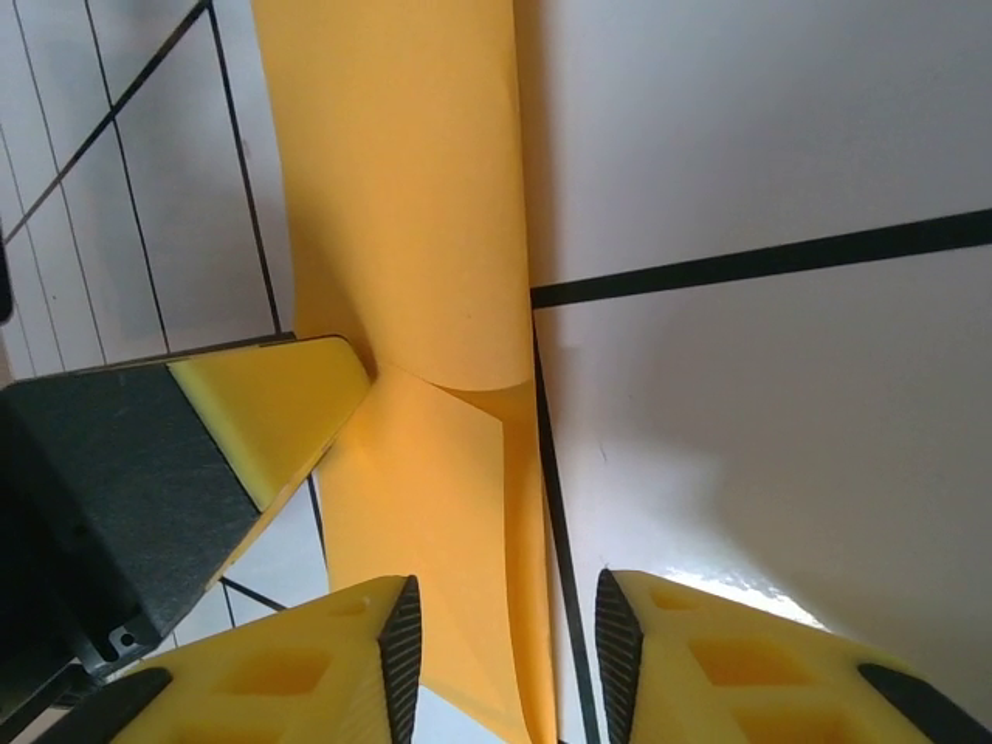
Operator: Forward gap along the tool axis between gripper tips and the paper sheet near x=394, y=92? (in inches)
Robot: About 2.9 in.
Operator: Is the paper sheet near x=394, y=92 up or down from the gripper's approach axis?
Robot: Up.
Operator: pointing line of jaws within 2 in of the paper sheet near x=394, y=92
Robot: no
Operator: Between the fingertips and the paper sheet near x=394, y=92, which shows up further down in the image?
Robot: The fingertips.
